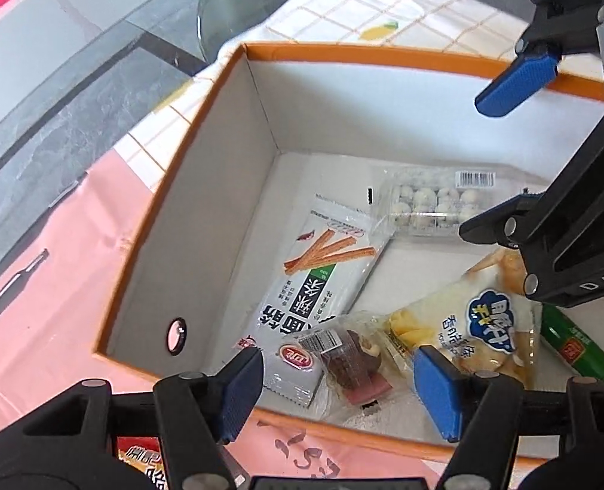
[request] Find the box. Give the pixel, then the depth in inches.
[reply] <169, 210>, 9.1 inches
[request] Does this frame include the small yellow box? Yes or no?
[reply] no
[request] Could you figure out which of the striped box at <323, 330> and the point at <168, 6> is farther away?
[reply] This photo doesn't show any striped box.
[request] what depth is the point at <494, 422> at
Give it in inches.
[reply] 3.0 inches
